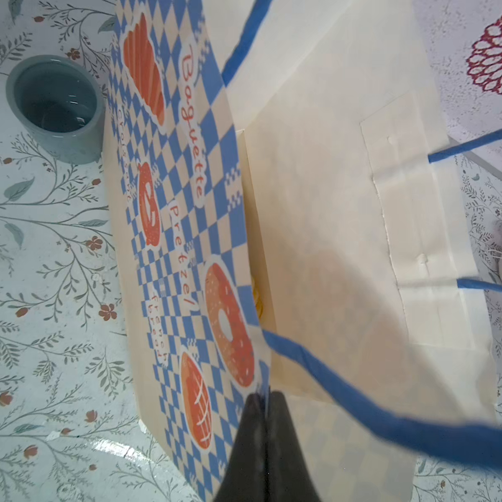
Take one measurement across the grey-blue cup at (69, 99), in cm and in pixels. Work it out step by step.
Real size ≈ 7.8 cm
Edge pixels: (31, 135), (93, 78)
Size in the image = √((93 − 31)² + (135 − 78)²) = 84 px
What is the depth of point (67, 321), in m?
0.31
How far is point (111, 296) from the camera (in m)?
0.33
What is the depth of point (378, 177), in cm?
17.6
